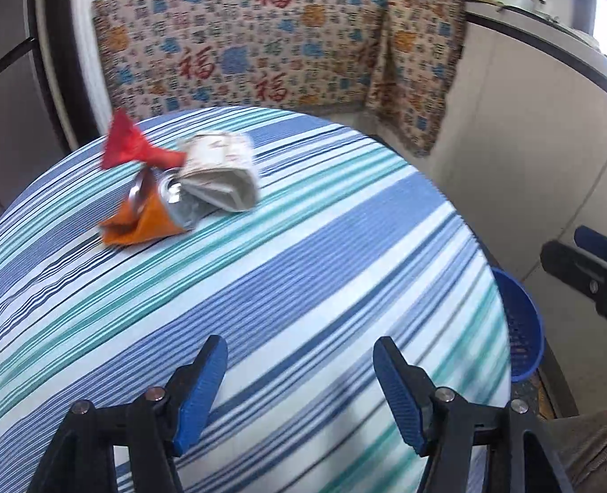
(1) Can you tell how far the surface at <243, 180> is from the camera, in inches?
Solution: 8.1
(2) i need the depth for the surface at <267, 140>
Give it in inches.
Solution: 13.2
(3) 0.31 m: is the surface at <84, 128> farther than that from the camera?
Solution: Yes
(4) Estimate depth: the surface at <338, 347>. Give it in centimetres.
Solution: 15.8
